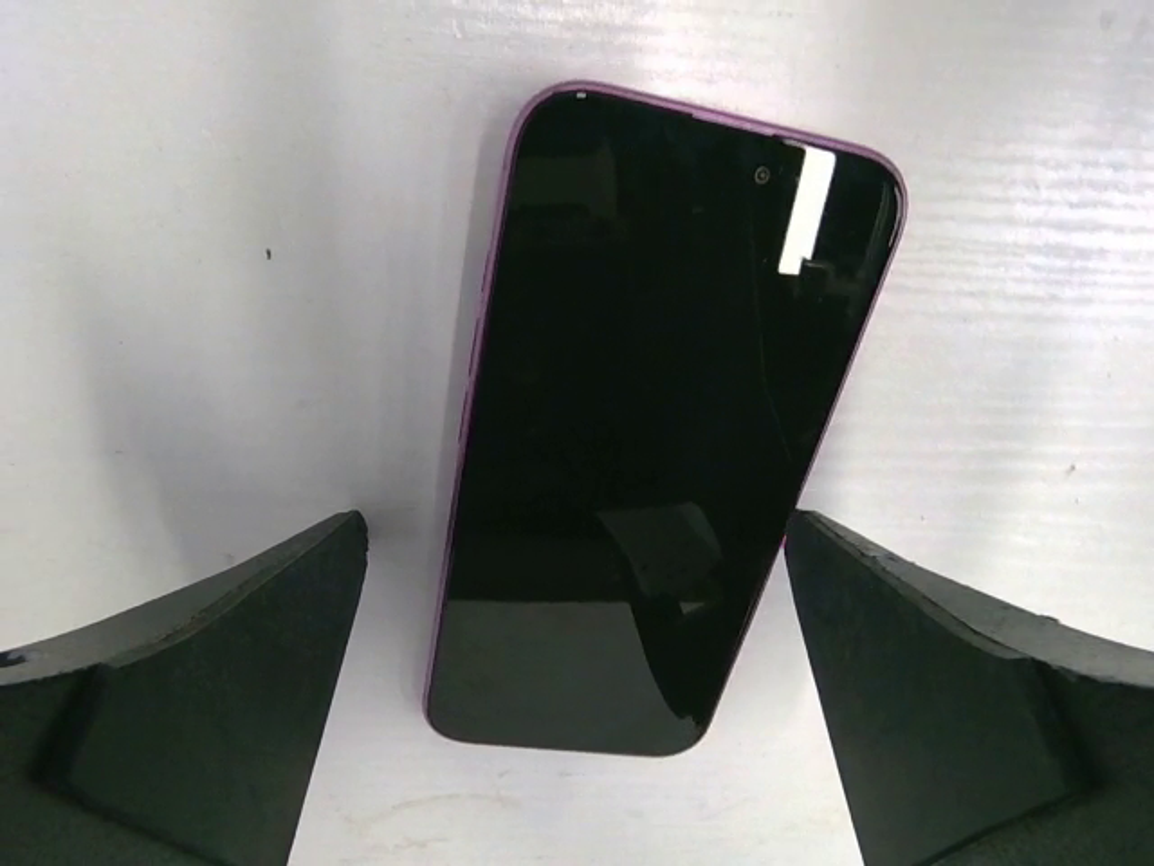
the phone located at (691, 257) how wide Close to 0.071 m.
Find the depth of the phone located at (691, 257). Around 0.126 m.
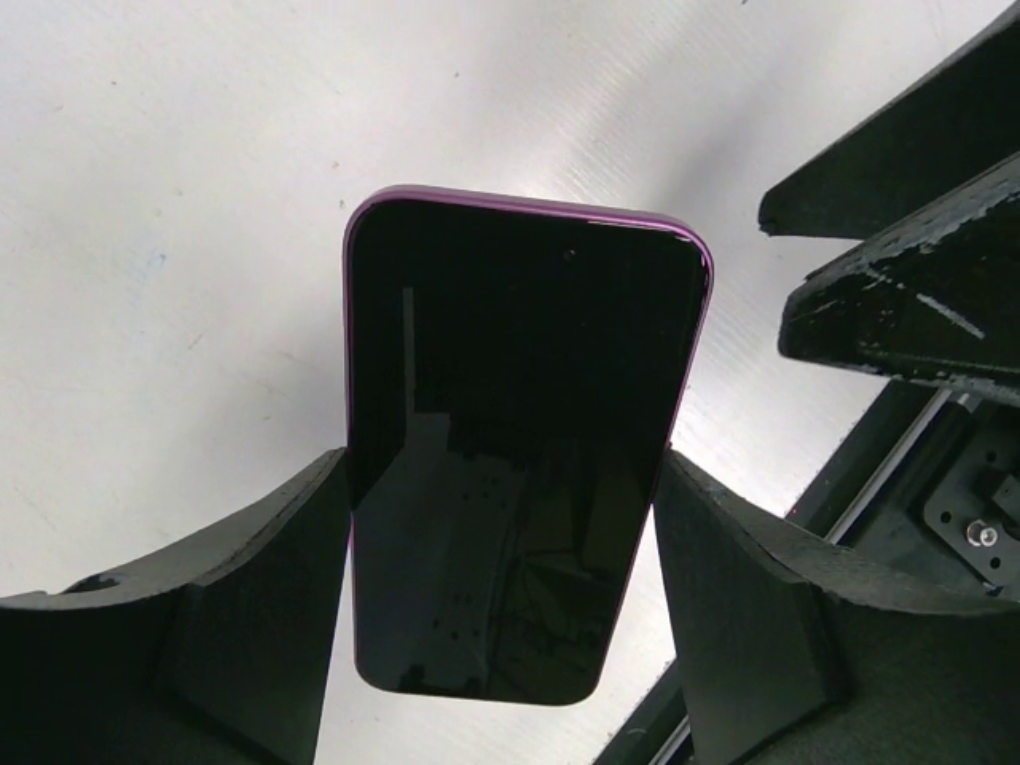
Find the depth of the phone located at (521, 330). Around 0.126 m.
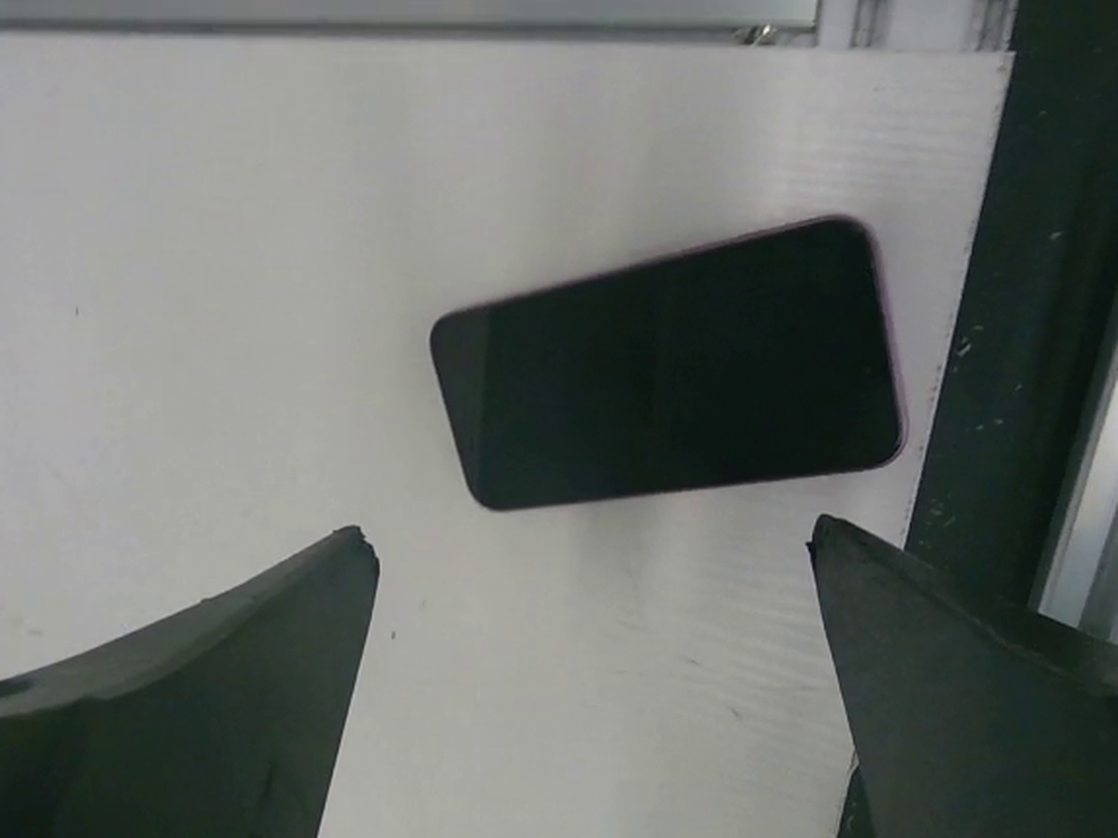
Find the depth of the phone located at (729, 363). Around 0.219 m.
